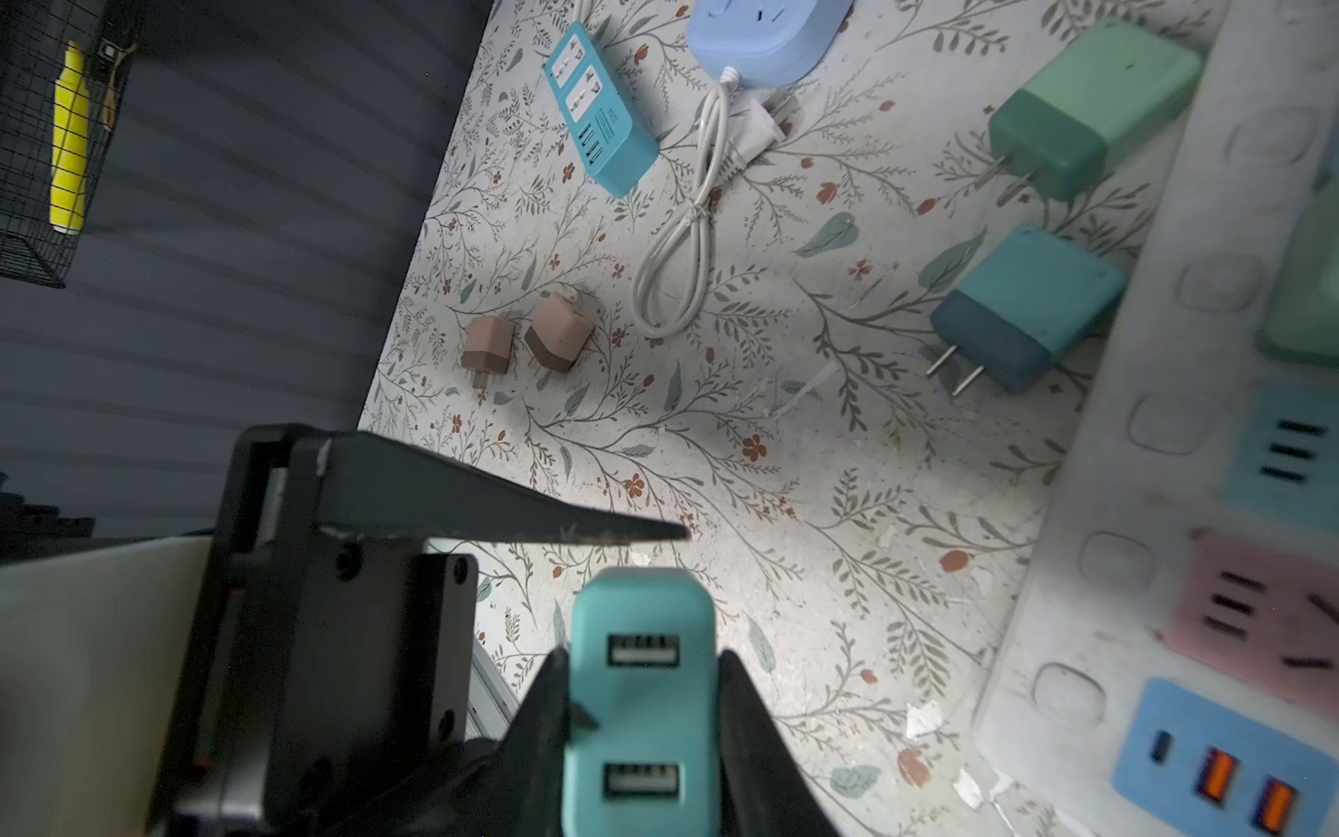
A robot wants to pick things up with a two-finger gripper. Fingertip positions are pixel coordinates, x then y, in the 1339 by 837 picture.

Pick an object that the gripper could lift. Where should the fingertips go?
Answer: [[570, 283], [591, 363]]

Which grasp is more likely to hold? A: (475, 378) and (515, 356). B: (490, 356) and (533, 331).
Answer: A

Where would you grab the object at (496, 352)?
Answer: [[480, 384], [508, 308]]

